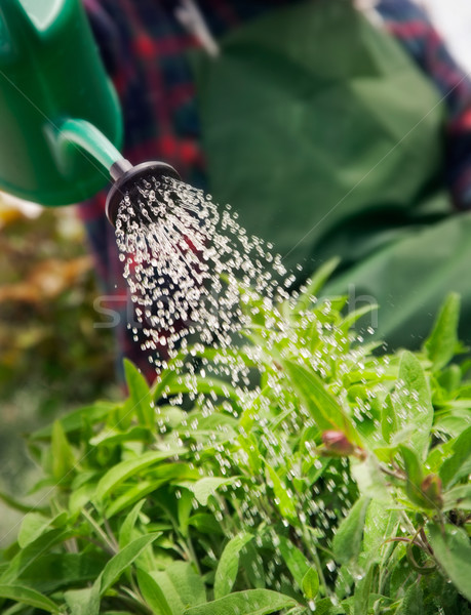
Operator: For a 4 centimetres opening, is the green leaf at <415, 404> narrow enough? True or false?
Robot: true
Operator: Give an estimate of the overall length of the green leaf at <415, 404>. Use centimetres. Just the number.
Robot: 7.2
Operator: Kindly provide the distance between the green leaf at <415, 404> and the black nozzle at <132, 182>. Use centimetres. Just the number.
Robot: 24.9
